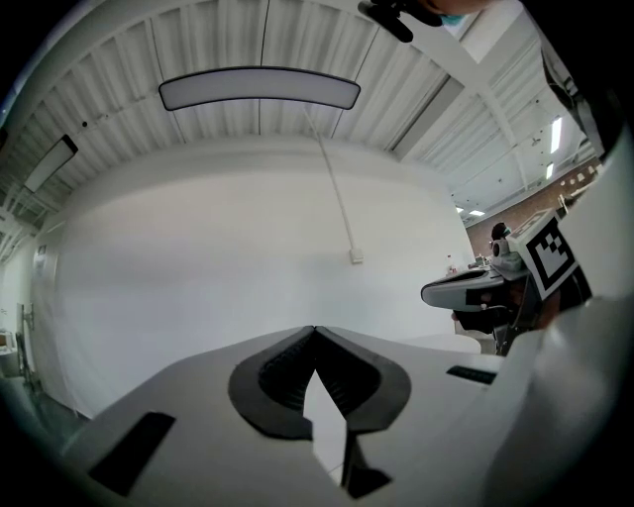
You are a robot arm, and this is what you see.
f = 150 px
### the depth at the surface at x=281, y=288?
Roughly 77.7 cm

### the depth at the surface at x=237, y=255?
Roughly 76.5 cm

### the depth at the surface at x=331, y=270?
Roughly 87.5 cm

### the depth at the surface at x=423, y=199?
Roughly 136.8 cm

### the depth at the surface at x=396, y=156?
Roughly 149.8 cm

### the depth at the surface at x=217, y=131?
Roughly 94.3 cm

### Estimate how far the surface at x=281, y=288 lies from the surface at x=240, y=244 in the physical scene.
Roughly 34.3 cm

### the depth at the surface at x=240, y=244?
Roughly 78.7 cm

